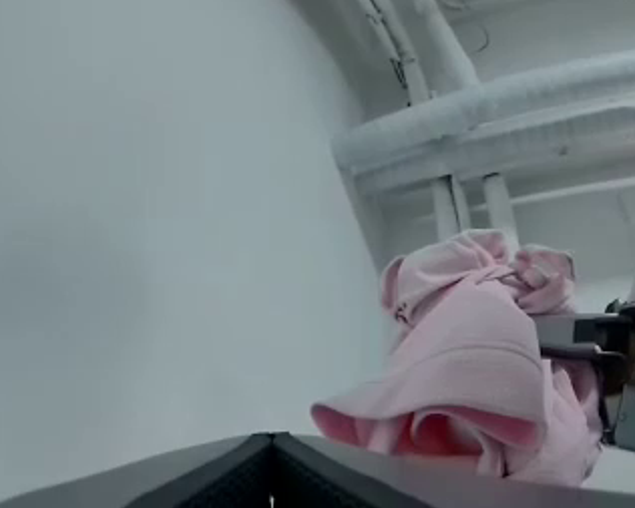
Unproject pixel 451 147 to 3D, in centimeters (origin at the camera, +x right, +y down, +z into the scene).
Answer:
(47.1, -37.4, 102.8)

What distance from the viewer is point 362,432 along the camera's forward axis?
205mm

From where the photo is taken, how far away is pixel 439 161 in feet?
3.535

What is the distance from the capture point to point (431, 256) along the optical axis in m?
0.307

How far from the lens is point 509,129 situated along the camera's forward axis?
0.943m

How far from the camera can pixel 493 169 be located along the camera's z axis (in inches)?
41.41

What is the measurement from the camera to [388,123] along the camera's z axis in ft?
3.195

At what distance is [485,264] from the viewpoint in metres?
0.289

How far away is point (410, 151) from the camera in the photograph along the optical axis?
1069mm

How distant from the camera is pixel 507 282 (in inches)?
10.69
